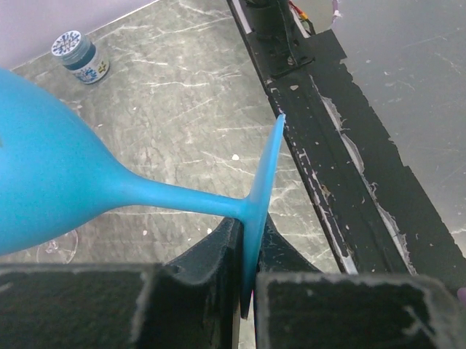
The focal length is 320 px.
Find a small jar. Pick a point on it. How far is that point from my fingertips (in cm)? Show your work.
Where the fingertips would meet: pixel (252, 213), depth: about 14.9 cm
Small jar: pixel (76, 52), depth: about 52.3 cm
Ahead = object depth - fingertip depth = 52.3 - 14.9 = 37.4 cm
Right of the fingertips: about -31.1 cm
Down from the fingertips: about -22.6 cm
Total distance = sqrt(ahead^2 + right^2 + down^2) = sqrt(37.4^2 + (-31.1)^2 + (-22.6)^2) = 53.6 cm
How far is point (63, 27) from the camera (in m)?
0.68
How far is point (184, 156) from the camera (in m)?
0.46
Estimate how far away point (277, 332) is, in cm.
3.0
